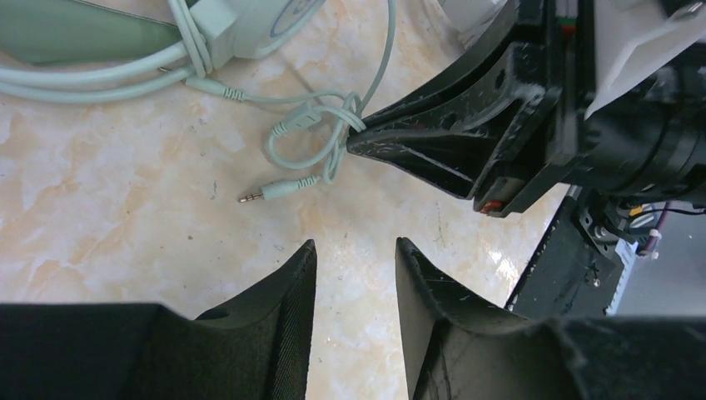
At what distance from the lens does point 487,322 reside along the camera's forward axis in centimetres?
7.0

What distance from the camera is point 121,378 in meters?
0.030

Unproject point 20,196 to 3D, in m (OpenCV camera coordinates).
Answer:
(-0.159, -0.002, 0.167)

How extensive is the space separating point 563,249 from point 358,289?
235 mm

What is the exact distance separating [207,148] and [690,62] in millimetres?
235

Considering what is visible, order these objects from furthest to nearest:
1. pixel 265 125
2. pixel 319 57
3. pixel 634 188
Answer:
pixel 319 57
pixel 265 125
pixel 634 188

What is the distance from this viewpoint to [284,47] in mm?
244

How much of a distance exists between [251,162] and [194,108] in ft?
0.147

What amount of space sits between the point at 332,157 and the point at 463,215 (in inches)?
5.10

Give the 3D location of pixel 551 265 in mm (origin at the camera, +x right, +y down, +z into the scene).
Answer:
(188, 64, 348)

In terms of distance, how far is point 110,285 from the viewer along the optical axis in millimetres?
179

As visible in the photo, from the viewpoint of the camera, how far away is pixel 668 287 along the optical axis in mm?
452

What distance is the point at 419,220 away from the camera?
0.280 m

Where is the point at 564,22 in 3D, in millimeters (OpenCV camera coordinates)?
(75, -65, 130)

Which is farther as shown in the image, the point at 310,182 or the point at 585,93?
the point at 310,182

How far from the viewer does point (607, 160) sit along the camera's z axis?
5.82 inches

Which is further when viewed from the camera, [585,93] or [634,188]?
[634,188]

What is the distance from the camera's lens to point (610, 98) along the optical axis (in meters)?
0.121

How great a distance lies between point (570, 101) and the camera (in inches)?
4.89

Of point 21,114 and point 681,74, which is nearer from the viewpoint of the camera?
point 681,74

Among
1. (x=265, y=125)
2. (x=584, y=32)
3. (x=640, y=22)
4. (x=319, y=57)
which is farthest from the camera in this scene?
(x=319, y=57)

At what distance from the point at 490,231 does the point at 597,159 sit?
17.6 cm

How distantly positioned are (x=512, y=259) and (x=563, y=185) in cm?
11.8
